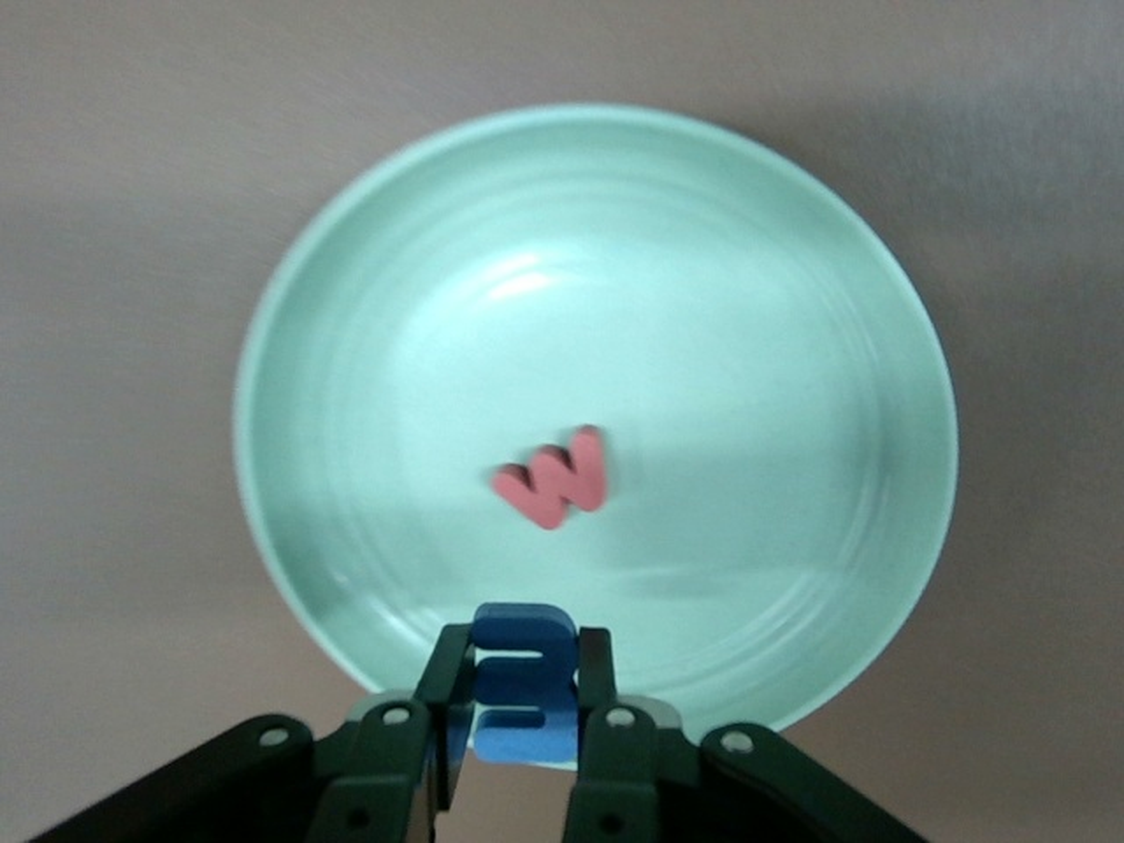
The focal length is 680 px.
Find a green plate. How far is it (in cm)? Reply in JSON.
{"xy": [545, 273], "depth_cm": 19.4}
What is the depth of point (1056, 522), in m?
0.21
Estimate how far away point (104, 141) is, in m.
0.20
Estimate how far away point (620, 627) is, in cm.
23.0
